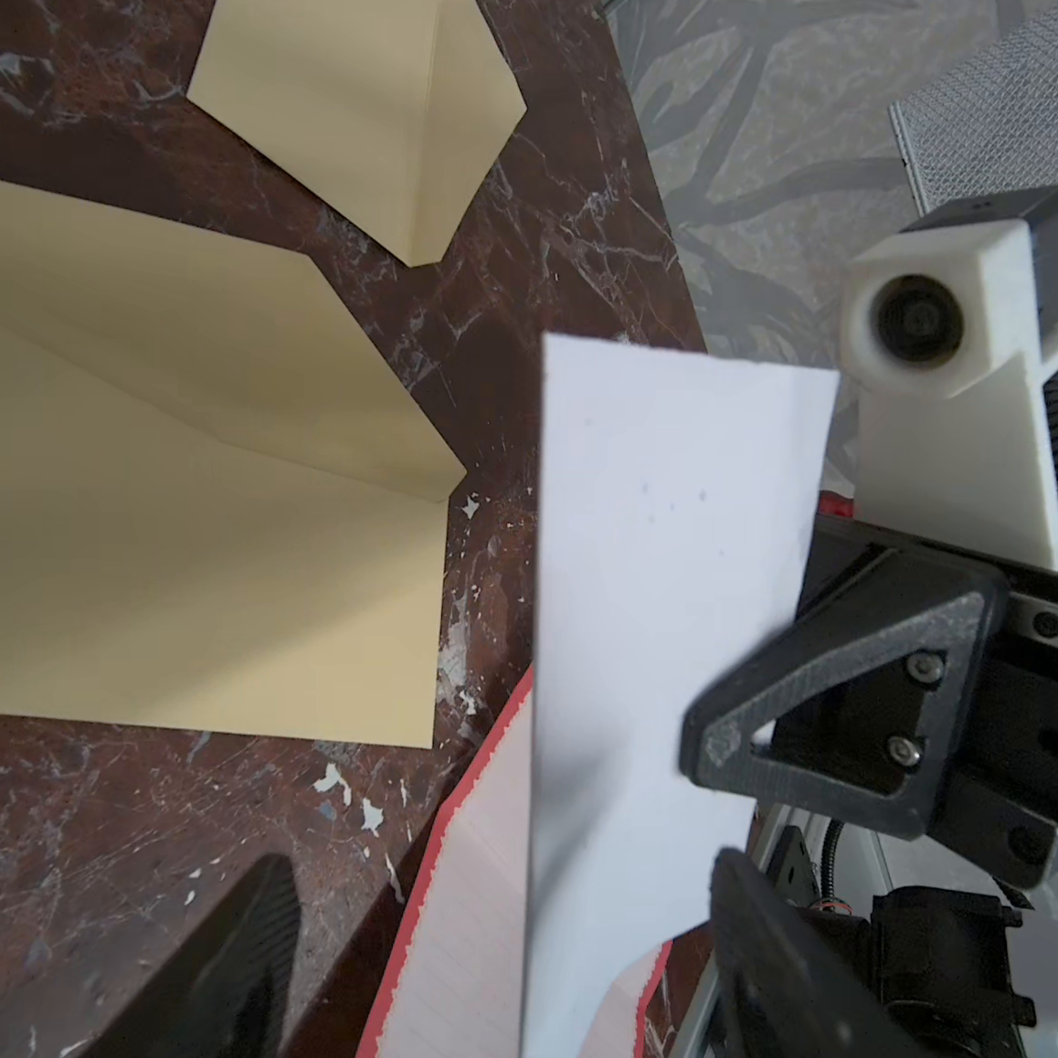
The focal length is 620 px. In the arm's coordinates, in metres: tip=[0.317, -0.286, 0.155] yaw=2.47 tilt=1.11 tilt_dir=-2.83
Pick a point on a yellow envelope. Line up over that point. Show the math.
Yellow envelope: at (49, 465)
Where the gripper would land: (158, 839)
Error right in the image ≈ -0.050 m
Error up in the image ≈ 0.097 m
Image right, in the arm's axes = (cos(yaw), sin(yaw)) = (cos(2.47), sin(2.47)) = (-0.783, 0.622)
Image up, in the arm's axes = (-sin(yaw), cos(yaw)) = (-0.622, -0.783)
Move = error right · image right + error up · image up = -0.050 · (-0.783, 0.622) + 0.097 · (-0.622, -0.783) = (-0.021, -0.107) m
Target = tip + move = (0.317, -0.286) + (-0.021, -0.107) = (0.296, -0.393) m
Distance to move = √((-0.021)² + (-0.107)²) = 0.109 m
Lined up before the move (within 0.02 m)? 0.109 ≥ 0.02, so no
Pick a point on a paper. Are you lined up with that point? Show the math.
Paper: at (366, 85)
Where the gripper would land: (158, 839)
Error right in the image ≈ 0.033 m
Error up in the image ≈ 0.330 m
Image right, in the arm's axes = (cos(yaw), sin(yaw)) = (cos(2.47), sin(2.47)) = (-0.783, 0.622)
Image up, in the arm's axes = (-sin(yaw), cos(yaw)) = (-0.622, -0.783)
Move = error right · image right + error up · image up = 0.033 · (-0.783, 0.622) + 0.330 · (-0.622, -0.783) = (-0.231, -0.238) m
Target = tip + move = (0.317, -0.286) + (-0.231, -0.238) = (0.086, -0.524) m
Distance to move = √((-0.231)² + (-0.238)²) = 0.332 m
Lined up (within 0.02 m)? 0.332 ≥ 0.02, so no
